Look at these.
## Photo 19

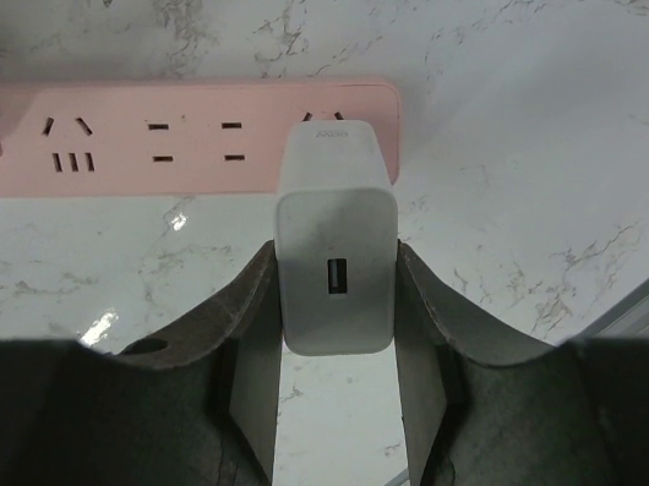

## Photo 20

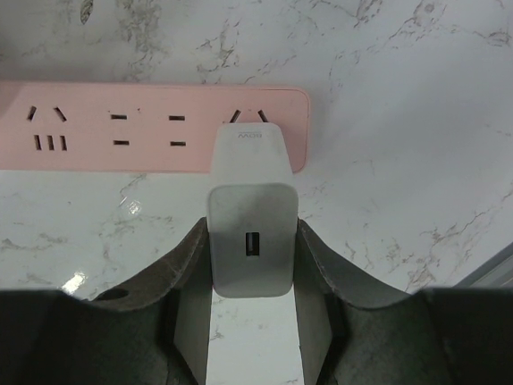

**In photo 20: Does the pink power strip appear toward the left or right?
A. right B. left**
B.

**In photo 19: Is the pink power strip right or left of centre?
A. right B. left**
B.

